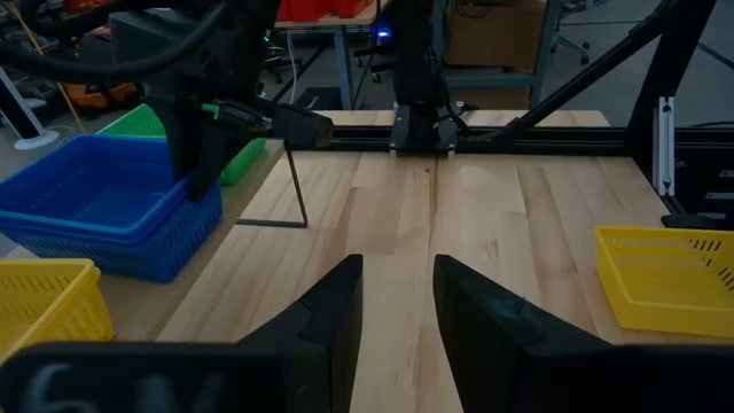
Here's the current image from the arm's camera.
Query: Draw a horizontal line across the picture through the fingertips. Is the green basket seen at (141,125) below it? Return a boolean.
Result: False.
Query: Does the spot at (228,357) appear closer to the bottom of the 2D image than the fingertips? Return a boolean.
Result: True.
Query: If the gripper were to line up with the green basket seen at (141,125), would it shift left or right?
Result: Left.
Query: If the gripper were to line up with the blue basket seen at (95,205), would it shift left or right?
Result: Left.
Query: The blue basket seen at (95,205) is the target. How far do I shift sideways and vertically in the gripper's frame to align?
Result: 11.0 in to the left; 2.5 in down.
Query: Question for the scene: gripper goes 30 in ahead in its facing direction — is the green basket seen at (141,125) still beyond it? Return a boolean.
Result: False
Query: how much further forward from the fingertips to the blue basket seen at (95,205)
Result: About 9.6 in.
